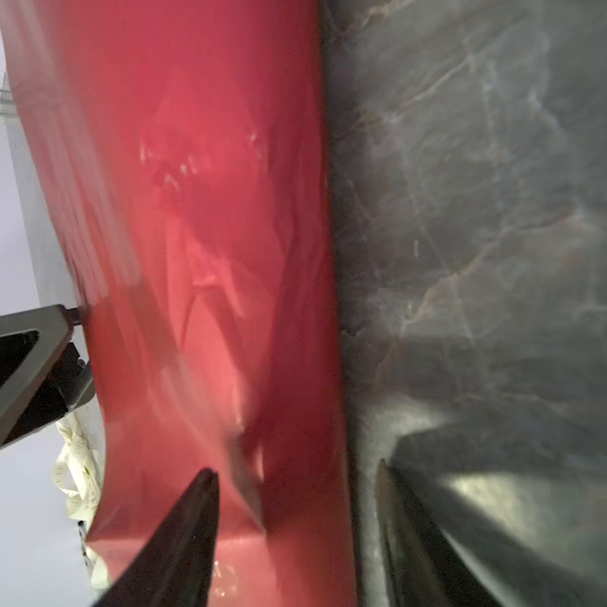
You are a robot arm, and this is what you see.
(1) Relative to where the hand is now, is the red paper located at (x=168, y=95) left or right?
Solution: Left.
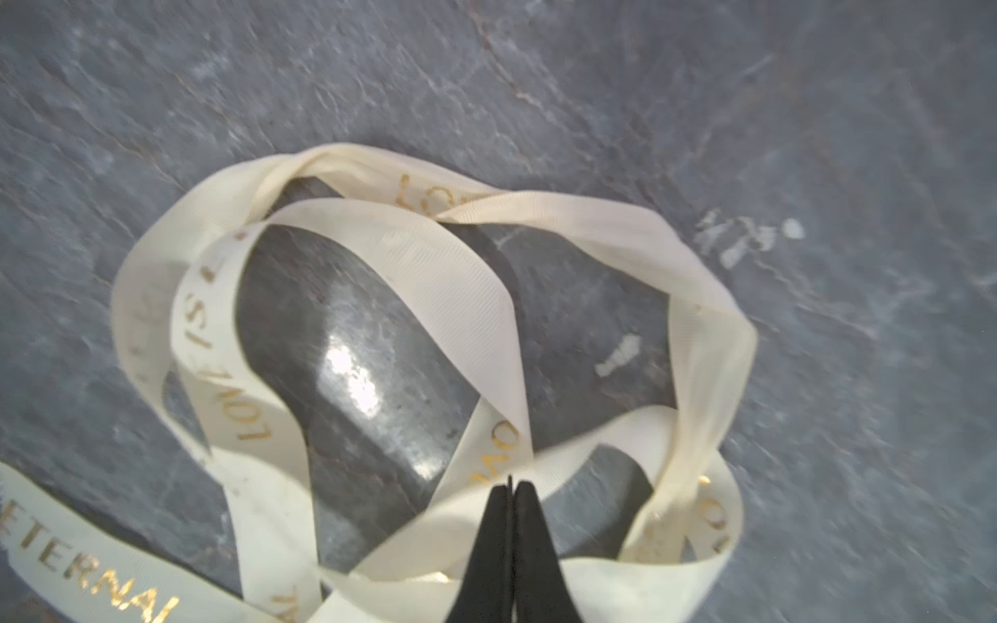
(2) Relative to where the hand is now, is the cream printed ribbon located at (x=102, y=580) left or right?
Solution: Left.
